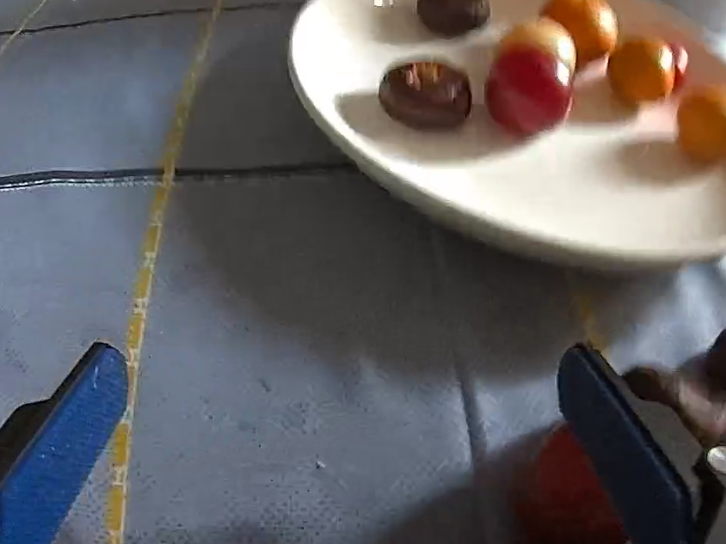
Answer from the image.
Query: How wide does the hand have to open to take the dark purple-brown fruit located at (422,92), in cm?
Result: About 4.0 cm.
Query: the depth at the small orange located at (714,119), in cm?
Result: 20.3 cm, roughly.
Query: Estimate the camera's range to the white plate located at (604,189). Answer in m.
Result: About 0.209 m.
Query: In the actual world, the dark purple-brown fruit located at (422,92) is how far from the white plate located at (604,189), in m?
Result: About 0.090 m.
